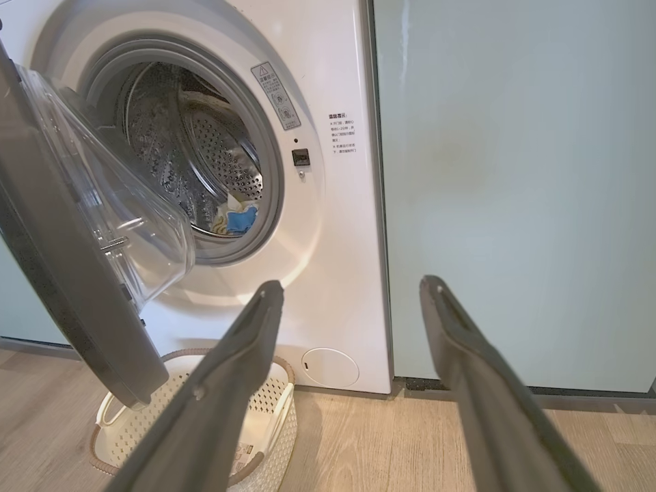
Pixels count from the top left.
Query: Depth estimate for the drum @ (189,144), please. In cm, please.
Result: 78.5
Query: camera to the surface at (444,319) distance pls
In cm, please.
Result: 8.1
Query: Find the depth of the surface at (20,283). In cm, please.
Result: 75.0
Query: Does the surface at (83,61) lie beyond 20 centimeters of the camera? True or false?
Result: true
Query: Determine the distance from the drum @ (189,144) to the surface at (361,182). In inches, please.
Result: 21.1
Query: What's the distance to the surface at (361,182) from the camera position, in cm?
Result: 41.7
